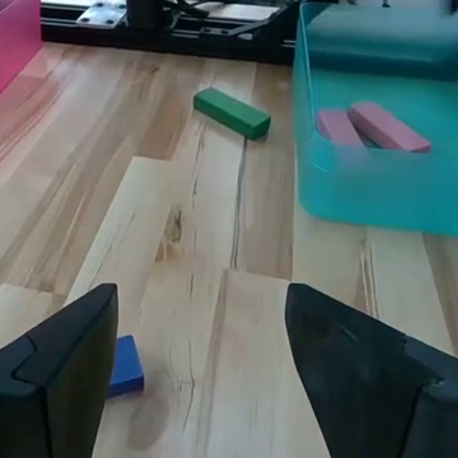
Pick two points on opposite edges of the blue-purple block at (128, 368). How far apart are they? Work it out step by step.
Actual size ≈ 2.8 cm
Edge pixels: (125, 393), (134, 337)
Size in the image = sqrt((134 - 125)^2 + (393 - 337)^2) = 57 px
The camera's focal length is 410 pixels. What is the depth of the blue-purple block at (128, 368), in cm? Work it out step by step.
Distance = focal length * actual size / size in the image = 410 * 2.8 / 57 = 20.1 cm
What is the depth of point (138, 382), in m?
0.21
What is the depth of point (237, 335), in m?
0.23
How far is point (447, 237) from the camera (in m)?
0.29
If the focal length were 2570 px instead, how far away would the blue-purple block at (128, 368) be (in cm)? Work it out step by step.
Distance = focal length * actual size / size in the image = 2570 * 2.8 / 57 = 126.2 cm
